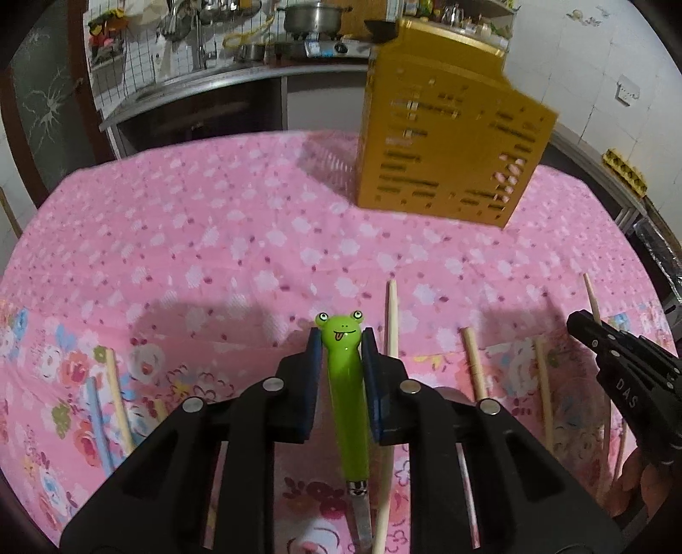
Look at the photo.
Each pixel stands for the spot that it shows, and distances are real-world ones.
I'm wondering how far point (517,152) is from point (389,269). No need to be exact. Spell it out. six inches
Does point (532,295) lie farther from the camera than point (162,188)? no
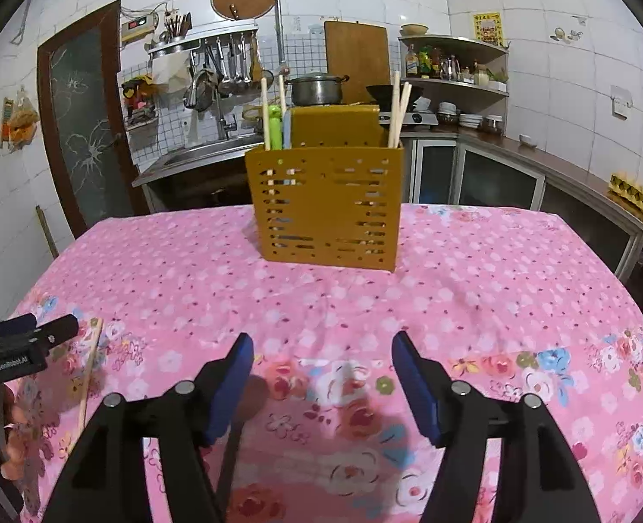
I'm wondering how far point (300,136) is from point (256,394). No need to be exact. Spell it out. eleven inches
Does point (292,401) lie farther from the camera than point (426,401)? yes
